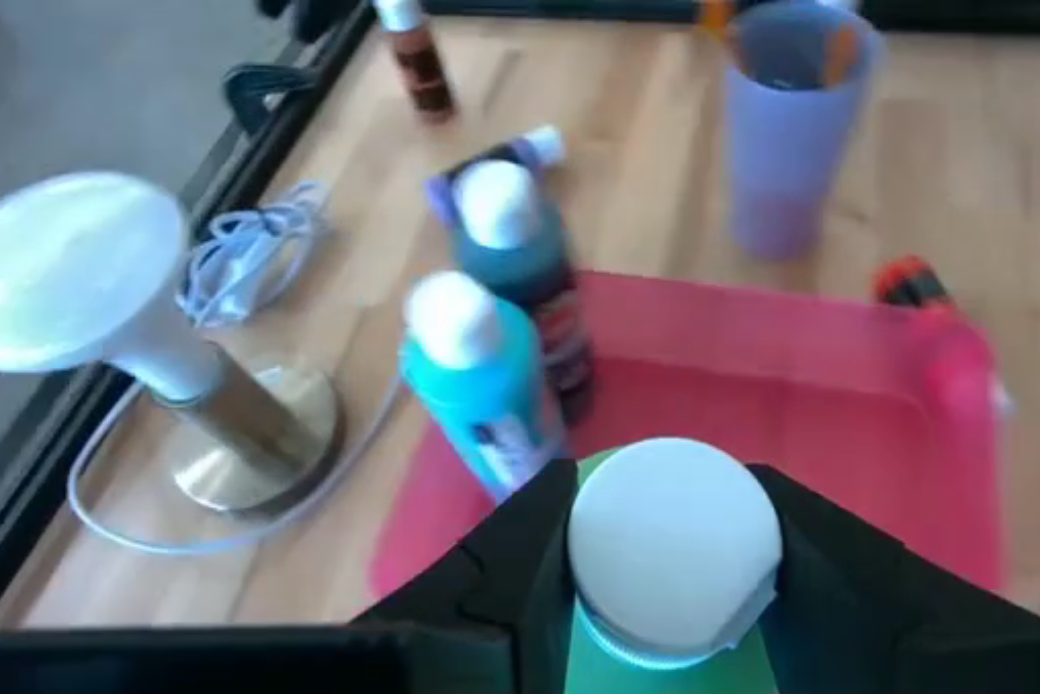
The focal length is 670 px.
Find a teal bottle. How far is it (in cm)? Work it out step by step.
Position in the image: (467, 359)
Edge pixels: (430, 412), (537, 336)
Span in the image = √((537 − 430)² + (412 − 336)²) = 131 px
Real span ≈ 4.8 cm
Depth = focal length × real span ÷ span in the image = 670 × 4.8 ÷ 131 = 24.5 cm
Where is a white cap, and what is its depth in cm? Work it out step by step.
Position in the image: (451, 310)
Edge pixels: (441, 273), (464, 367)
Span in the image = √((464 − 441)² + (367 − 273)²) = 97 px
Real span ≈ 3.3 cm
Depth = focal length × real span ÷ span in the image = 670 × 3.3 ÷ 97 = 22.8 cm
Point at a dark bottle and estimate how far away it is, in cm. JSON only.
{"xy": [508, 238], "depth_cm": 25.9}
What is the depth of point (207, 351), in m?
0.32
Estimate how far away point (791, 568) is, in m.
0.08
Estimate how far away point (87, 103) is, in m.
2.11
